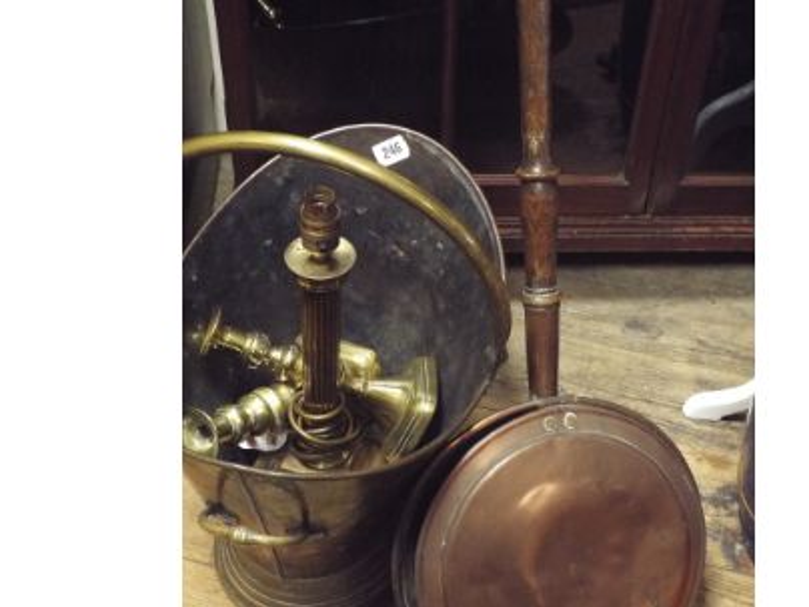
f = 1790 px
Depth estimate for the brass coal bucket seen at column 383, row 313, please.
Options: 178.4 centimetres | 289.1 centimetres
178.4 centimetres
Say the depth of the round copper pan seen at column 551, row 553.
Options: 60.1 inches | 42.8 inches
60.1 inches
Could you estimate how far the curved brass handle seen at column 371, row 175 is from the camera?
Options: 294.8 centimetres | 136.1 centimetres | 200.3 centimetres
136.1 centimetres
